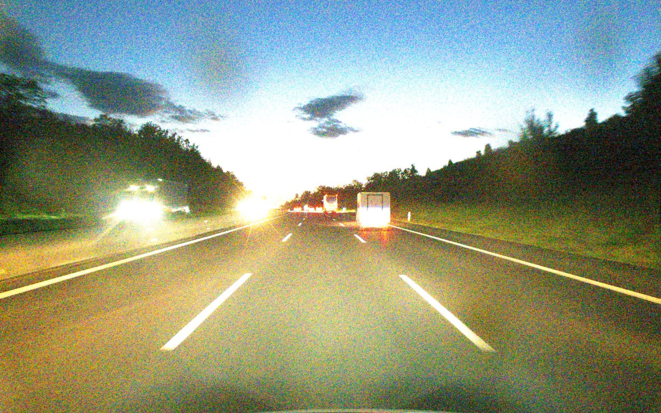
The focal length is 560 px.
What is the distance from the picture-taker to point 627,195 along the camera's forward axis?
1065 inches

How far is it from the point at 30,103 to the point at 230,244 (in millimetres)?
63981

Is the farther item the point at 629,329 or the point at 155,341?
the point at 629,329

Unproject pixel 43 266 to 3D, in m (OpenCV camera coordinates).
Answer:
(-6.71, 1.38, 12.74)

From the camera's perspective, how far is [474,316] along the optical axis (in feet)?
26.1

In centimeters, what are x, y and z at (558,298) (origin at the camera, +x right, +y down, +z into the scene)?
(374, 153, 936)

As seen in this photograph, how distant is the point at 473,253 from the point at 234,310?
39.4 ft

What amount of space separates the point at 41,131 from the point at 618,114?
6532cm

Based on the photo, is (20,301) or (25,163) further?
(25,163)

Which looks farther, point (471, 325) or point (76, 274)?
point (76, 274)

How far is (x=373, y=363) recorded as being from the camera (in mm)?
5467

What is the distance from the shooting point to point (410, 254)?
58.8 ft

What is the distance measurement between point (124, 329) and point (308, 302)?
2.94 meters

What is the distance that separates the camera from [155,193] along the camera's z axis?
6210 centimetres

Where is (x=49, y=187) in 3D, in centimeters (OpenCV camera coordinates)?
(-3200, -164, 6204)

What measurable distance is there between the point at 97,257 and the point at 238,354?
11533 mm

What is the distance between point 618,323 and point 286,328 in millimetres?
4439

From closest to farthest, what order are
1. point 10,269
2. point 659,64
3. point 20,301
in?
point 20,301 → point 10,269 → point 659,64

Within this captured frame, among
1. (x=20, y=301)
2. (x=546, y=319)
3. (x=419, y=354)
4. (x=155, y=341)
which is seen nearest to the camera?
(x=419, y=354)

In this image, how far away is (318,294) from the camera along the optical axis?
969 cm

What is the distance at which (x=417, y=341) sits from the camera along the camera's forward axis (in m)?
6.42

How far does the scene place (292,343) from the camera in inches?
243

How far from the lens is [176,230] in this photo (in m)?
25.1
